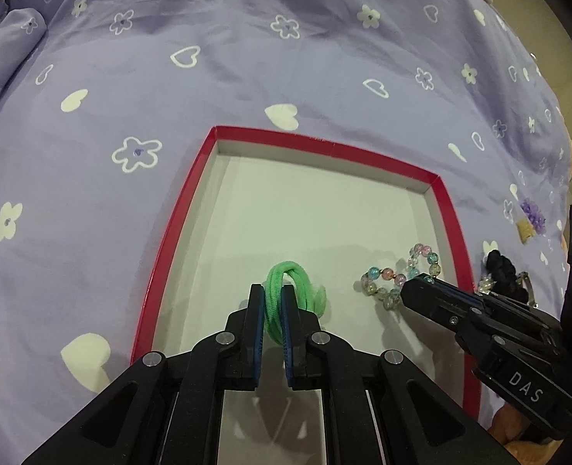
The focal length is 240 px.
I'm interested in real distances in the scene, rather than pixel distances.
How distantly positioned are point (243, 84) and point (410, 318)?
26.5cm

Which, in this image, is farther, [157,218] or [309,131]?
[309,131]

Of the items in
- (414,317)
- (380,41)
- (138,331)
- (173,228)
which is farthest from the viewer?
(380,41)

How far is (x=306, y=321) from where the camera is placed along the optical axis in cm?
9.4

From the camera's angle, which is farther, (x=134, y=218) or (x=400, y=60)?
(x=400, y=60)

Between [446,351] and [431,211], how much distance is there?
0.13 meters

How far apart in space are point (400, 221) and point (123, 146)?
244 millimetres

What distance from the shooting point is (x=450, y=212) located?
0.576 feet

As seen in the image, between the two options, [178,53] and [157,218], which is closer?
[157,218]

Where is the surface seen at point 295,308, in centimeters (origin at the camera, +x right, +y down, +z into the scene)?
(0.5, 3.3, 10.0)

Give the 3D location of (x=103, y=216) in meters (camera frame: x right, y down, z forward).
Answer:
(-0.124, -0.011, 0.128)

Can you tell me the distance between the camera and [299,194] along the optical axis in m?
0.18

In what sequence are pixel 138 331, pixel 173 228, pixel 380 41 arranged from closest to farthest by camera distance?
pixel 138 331
pixel 173 228
pixel 380 41

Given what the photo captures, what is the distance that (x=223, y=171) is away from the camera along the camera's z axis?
0.583ft

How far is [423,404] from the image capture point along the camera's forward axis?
4.9 centimetres

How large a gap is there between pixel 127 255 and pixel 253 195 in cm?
9.8

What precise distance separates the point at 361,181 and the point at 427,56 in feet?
1.10

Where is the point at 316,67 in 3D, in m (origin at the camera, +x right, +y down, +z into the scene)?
(0.041, -0.203, 0.243)

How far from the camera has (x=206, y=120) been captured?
0.622 ft

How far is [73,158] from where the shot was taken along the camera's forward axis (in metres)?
0.14

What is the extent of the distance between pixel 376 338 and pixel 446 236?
0.369 feet

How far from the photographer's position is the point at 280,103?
0.23 m

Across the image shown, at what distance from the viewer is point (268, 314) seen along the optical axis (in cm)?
11.6
